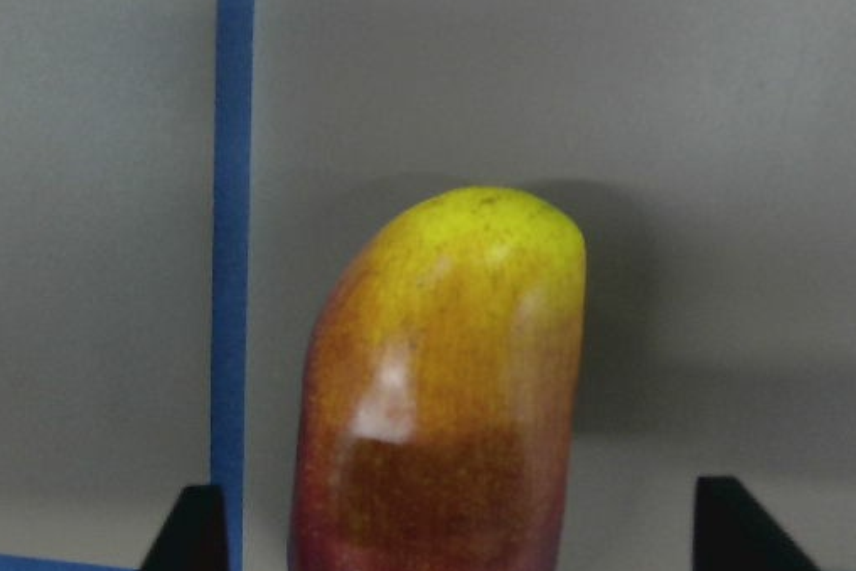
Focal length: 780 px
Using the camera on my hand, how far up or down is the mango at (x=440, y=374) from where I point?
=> Go 27 mm up.
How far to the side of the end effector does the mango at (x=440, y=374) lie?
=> I'd say 3 mm to the left.
